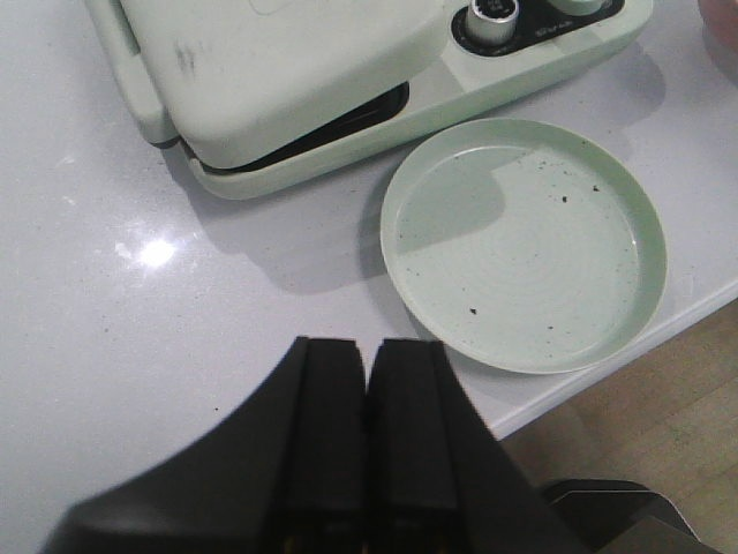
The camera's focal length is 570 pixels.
From the camera, how far is point x=88, y=103? Tell me briefly. 43.2 centimetres from the camera.
From the camera, how far is point x=489, y=53? Tell me briefly. 38.2 centimetres from the camera.
From the camera, how far is point x=53, y=117? Tell me briefly. 42.5 centimetres from the camera.
From the camera, how far is point x=714, y=281? Tell me briefly. 38.5 centimetres from the camera.
